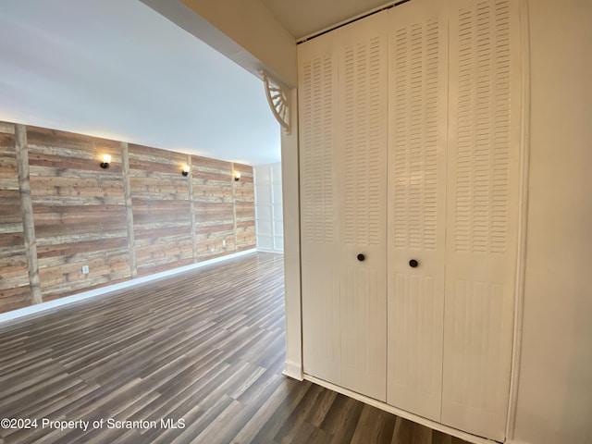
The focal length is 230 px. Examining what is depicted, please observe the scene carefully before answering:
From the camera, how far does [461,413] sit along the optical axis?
134 cm

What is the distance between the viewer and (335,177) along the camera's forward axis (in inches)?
62.5

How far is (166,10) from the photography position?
970 millimetres

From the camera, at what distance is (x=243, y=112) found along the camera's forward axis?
9.96 feet

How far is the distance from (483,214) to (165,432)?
2.22 metres

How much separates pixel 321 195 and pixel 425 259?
754 mm

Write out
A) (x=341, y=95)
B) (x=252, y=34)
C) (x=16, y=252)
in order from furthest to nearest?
(x=16, y=252)
(x=341, y=95)
(x=252, y=34)

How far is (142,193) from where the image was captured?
446cm

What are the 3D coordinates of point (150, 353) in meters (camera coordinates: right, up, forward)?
(-1.38, -1.25, 2.22)

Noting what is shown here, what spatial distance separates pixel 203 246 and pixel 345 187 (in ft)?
16.0

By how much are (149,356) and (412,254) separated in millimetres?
2443

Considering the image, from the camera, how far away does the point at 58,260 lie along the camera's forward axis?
136 inches

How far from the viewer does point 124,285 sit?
4.21 m

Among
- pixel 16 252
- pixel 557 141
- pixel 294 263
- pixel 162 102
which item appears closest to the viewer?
pixel 557 141

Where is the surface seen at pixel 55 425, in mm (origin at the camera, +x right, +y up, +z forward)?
(-1544, -1301, 1503)

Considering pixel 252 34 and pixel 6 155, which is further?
pixel 6 155

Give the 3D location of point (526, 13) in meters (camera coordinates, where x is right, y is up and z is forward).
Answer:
(1.08, 0.98, 1.10)

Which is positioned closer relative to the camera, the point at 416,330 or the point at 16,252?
the point at 416,330

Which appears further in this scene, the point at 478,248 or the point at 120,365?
the point at 120,365

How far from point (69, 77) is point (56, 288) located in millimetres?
3030

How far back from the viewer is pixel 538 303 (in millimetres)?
1152

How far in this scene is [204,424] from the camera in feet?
4.83

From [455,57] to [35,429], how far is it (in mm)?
3296
